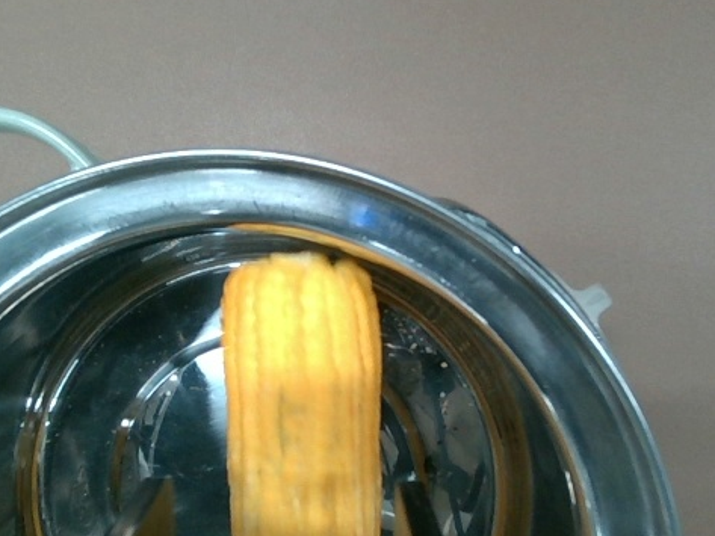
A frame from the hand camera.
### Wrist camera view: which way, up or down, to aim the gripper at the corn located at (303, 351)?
I'd say up.

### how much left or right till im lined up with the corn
0.5 cm to the right, roughly.

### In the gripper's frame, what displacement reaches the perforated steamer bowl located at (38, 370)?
It's 8.8 cm to the left, 2.9 cm up and 4.3 cm forward in the gripper's frame.

